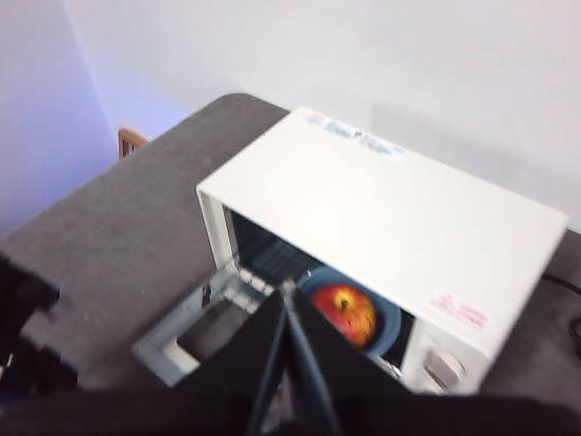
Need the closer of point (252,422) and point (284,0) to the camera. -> point (252,422)
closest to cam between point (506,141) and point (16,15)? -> point (506,141)
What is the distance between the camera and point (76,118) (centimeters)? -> 137.2
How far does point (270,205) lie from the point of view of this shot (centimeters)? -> 51.9
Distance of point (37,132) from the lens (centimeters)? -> 127.9
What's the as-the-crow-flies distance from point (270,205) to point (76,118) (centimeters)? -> 107.8
